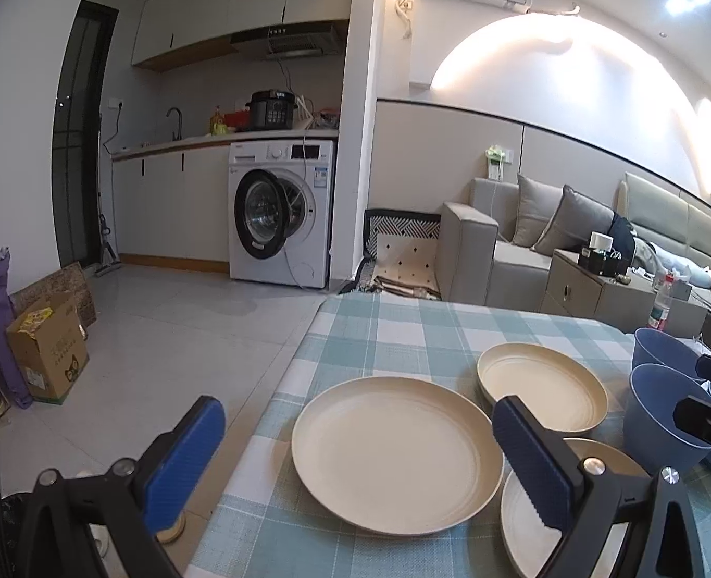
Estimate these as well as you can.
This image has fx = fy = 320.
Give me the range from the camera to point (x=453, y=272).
152.7 cm
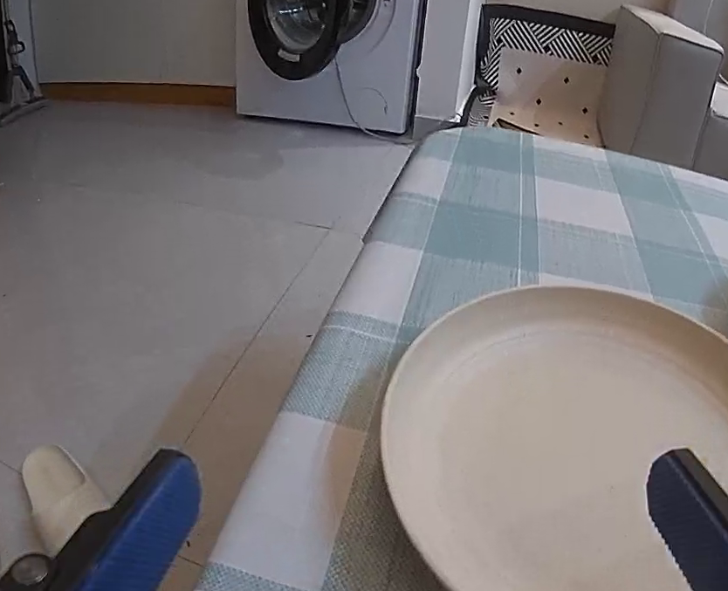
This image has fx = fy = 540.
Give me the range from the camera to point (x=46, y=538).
54.7 cm
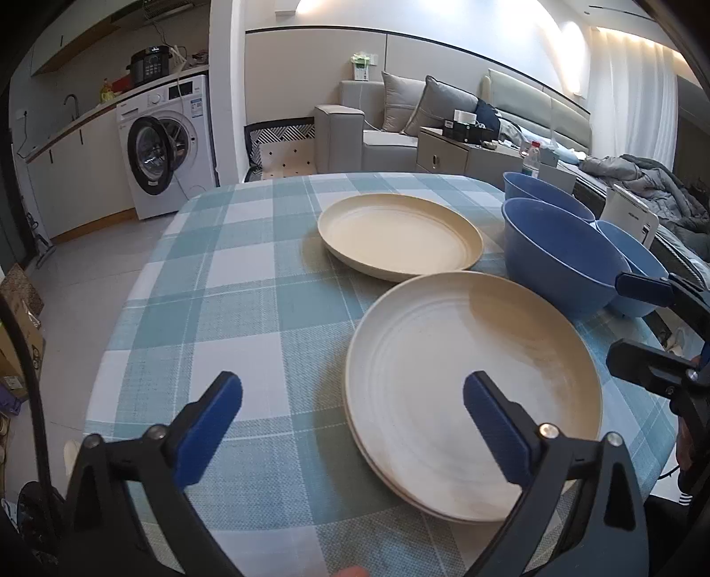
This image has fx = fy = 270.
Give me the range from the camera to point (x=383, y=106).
161.2 cm
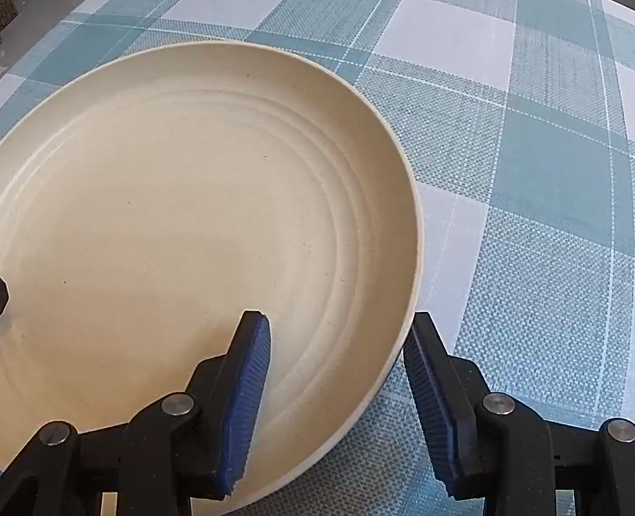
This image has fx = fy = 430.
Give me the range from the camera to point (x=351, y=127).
16.2 cm
